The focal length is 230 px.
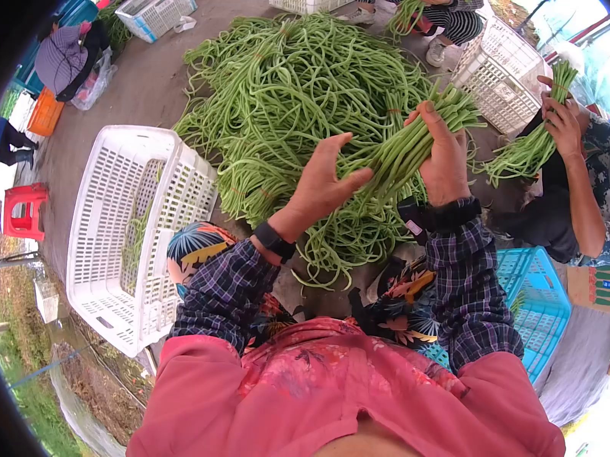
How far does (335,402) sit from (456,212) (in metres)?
0.256

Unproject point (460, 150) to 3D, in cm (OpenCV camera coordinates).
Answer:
(18.5, -9.8, 22.6)

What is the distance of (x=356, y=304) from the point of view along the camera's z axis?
0.505 m

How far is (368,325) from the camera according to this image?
0.427 meters

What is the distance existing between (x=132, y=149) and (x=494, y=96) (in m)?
1.544

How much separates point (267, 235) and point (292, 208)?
0.154 feet

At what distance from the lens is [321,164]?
30.0 centimetres

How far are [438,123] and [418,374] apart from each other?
0.288 metres

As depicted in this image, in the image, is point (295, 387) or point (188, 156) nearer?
point (295, 387)

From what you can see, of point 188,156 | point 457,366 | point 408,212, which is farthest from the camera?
point 188,156

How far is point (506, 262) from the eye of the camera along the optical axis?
535mm

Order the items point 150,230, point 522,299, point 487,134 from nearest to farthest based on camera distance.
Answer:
point 150,230
point 522,299
point 487,134

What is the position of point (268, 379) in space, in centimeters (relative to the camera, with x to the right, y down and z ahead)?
(-4.2, 15.6, 20.6)

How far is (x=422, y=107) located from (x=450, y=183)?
0.319 ft

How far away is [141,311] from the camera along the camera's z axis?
477mm

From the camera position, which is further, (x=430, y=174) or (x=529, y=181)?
(x=529, y=181)

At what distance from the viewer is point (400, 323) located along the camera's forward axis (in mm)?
375

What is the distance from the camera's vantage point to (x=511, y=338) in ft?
0.578

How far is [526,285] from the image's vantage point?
24.00 inches

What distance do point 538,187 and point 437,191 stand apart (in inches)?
48.04

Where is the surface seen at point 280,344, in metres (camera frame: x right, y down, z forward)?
(-0.047, 0.208, 0.384)

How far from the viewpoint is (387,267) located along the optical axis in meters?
0.722

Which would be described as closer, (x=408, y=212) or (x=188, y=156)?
(x=408, y=212)
